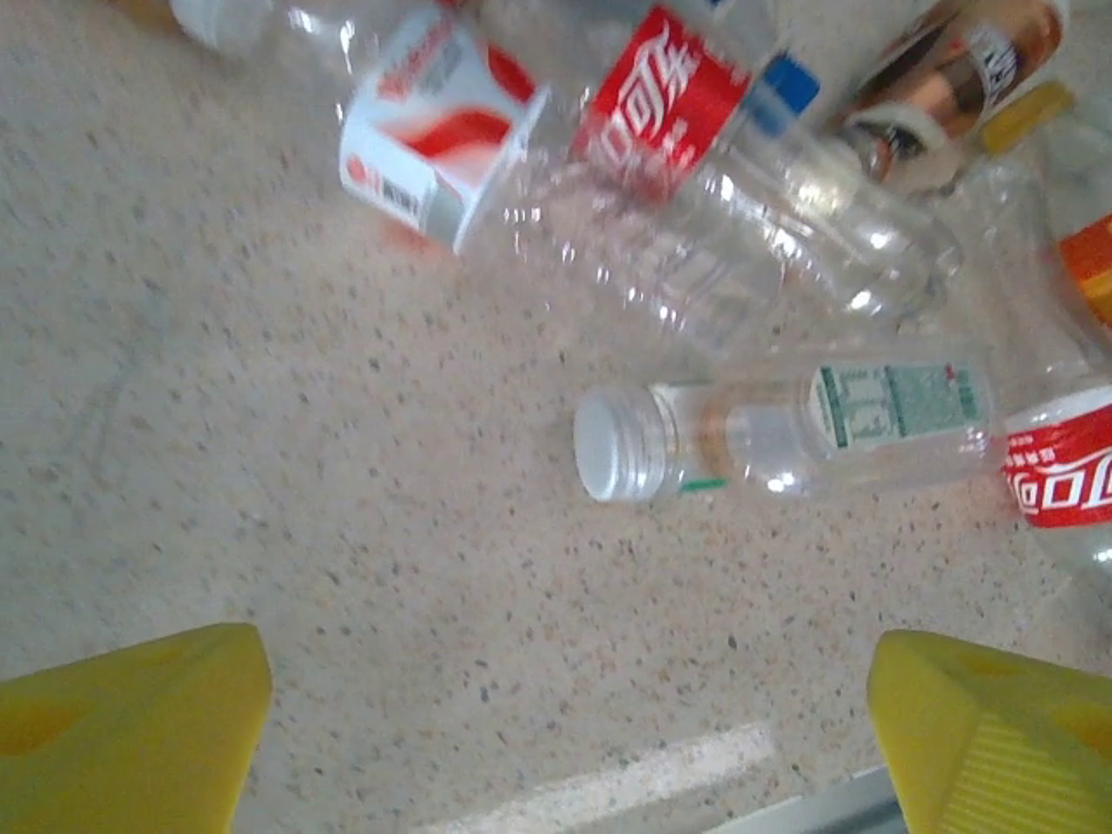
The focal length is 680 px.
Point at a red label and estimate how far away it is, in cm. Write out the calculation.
Position in the image: (666, 99)
Edges: (612, 174), (705, 43)
Apparent span = sqrt((705 - 612)^2 + (174 - 43)^2) = 161 px
Real span: about 5.8 cm
Distance = focal length * real span / apparent span = 680 * 5.8 / 161 = 24.5 cm
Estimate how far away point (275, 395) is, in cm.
23.7
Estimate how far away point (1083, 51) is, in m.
0.420
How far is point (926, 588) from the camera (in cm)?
30.0
